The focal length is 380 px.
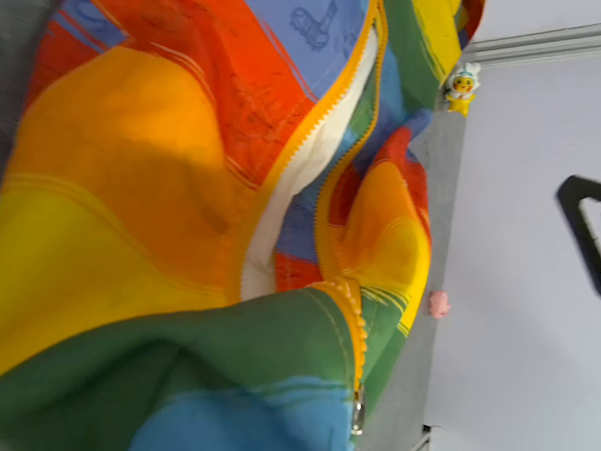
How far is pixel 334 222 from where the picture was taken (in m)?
0.26

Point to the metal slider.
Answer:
(357, 409)

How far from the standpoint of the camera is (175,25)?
15.6 cm

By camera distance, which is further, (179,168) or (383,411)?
(383,411)

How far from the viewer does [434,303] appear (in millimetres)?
620

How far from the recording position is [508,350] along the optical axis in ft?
2.17

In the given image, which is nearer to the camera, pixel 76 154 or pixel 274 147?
pixel 76 154

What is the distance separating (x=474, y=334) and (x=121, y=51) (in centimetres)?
72.5

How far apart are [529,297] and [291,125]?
0.65m

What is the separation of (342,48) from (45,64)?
129 millimetres

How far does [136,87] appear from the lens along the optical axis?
137 mm

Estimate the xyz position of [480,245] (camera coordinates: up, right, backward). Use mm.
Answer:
(-39, 353, -727)

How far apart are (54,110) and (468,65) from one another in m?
0.56

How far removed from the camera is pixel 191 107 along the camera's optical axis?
0.15 m

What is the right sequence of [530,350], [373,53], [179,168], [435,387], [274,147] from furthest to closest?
[435,387] > [530,350] > [373,53] > [274,147] > [179,168]

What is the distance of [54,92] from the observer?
12.8 centimetres

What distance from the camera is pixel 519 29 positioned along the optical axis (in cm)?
73.7

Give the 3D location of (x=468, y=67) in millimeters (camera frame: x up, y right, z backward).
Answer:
(207, 241, -553)
